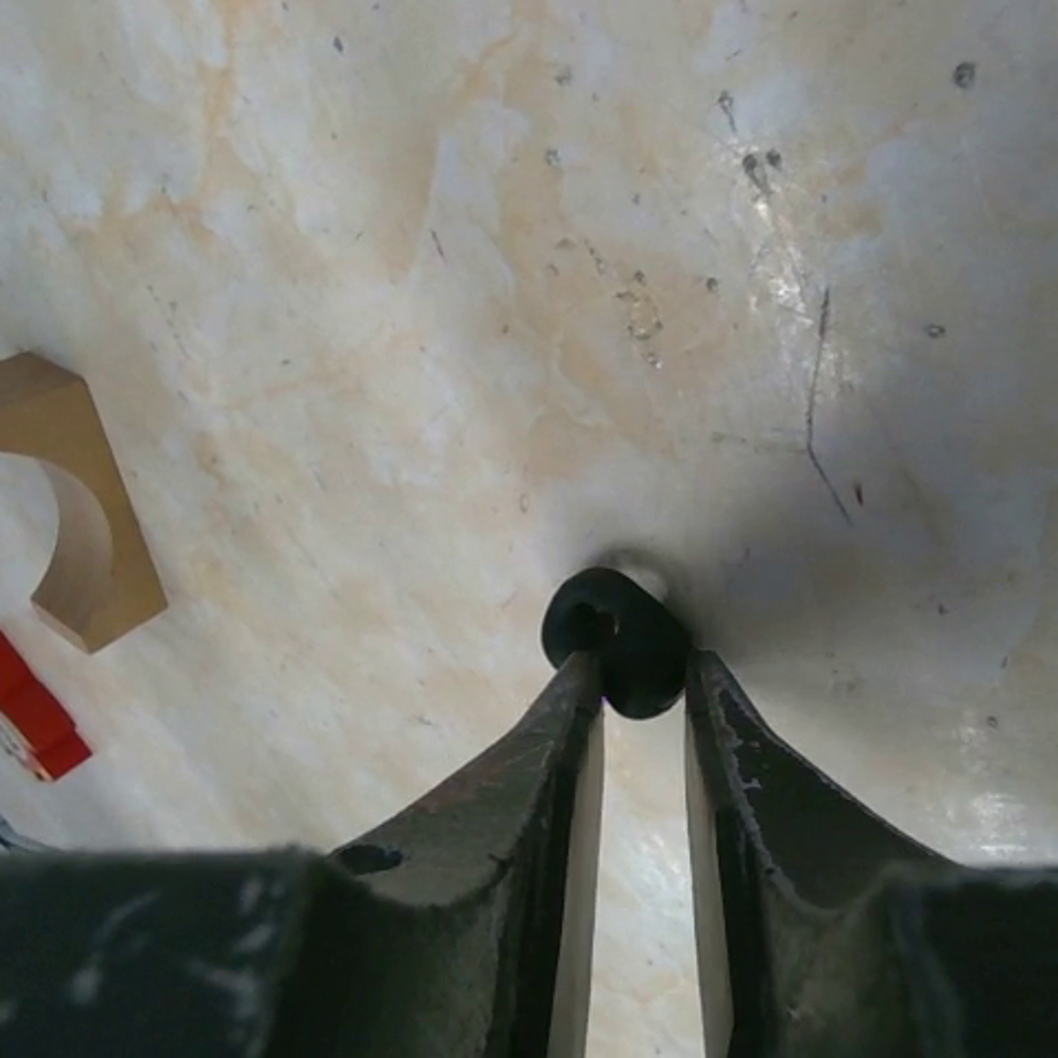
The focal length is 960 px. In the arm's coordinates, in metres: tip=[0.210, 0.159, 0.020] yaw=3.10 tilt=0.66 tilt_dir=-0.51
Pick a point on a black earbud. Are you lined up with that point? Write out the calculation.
Black earbud: at (616, 629)
Spot straight below the gripper: (647, 667)
Gap right in the image ≈ -0.005 m
Gap up in the image ≈ 0.005 m
Image right, in the arm's axes = (cos(yaw), sin(yaw)) = (cos(3.10), sin(3.10)) = (-0.999, 0.042)
Image up, in the arm's axes = (-sin(yaw), cos(yaw)) = (-0.042, -0.999)
Move = gap right · image right + gap up · image up = -0.005 · (-0.999, 0.042) + 0.005 · (-0.042, -0.999) = (0.005, -0.005) m
New position = tip + move = (0.210, 0.159) + (0.005, -0.005) = (0.215, 0.154) m
Distance to move = √(0.005² + (-0.005)²) = 0.007 m
Lined up (within 0.02 m)? 0.007 < 0.02, so yes
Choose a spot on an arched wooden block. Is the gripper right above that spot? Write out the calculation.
Arched wooden block: at (69, 494)
Spot straight below the gripper: (647, 667)
Gap right in the image ≈ -0.186 m
Gap up in the image ≈ -0.032 m (measured parallel to the ground, though from here the point appears above the landing spot)
Image right, in the arm's axes = (cos(yaw), sin(yaw)) = (cos(3.10), sin(3.10)) = (-0.999, 0.042)
Image up, in the arm's axes = (-sin(yaw), cos(yaw)) = (-0.042, -0.999)
Move = gap right · image right + gap up · image up = -0.186 · (-0.999, 0.042) + (-0.032) · (-0.042, -0.999) = (0.187, 0.024) m
New position = tip + move = (0.210, 0.159) + (0.187, 0.024) = (0.397, 0.183) m
Distance to move = √(0.187² + 0.024²) = 0.189 m
Lined up (within 0.02 m)? 0.189 ≥ 0.02, so no
